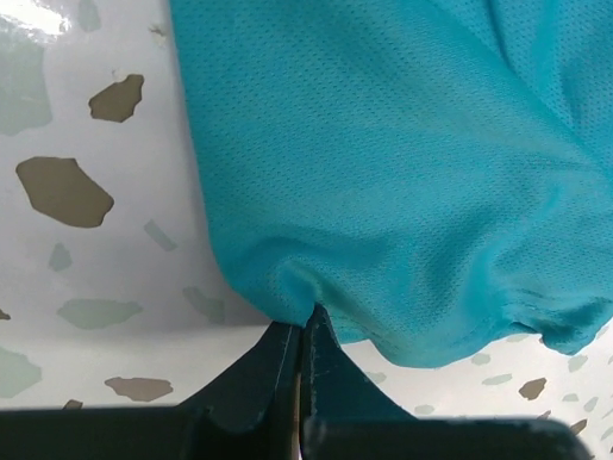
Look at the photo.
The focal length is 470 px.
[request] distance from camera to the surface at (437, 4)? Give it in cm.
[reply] 10.6 cm
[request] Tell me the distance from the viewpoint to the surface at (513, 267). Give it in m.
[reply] 0.157 m
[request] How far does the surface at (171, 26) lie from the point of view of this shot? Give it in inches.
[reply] 3.8 in
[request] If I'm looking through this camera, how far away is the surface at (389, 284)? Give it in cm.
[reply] 14.4 cm
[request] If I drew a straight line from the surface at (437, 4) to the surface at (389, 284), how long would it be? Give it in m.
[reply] 0.079 m
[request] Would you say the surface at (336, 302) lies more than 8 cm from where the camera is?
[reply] yes
